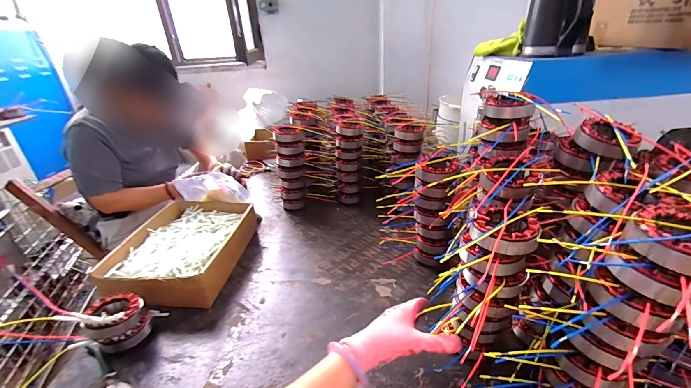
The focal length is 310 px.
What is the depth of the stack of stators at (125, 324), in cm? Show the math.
Opposite edges: (81, 326), (151, 325)
Actual span ≈ 12.9 cm
Apparent span = √((151 − 81)² + (326 − 325)²) = 70 px
Depth = focal length × actual span ÷ apparent span = 310 × 12.9 ÷ 70 = 57.1 cm
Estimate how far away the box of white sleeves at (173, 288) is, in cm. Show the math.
Opposite edges: (90, 278), (258, 217)
Actual span ≈ 44.2 cm
Apparent span = √((258 − 90)² + (278 − 217)²) = 179 px
Depth = focal length × actual span ÷ apparent span = 310 × 44.2 ÷ 179 = 76.5 cm
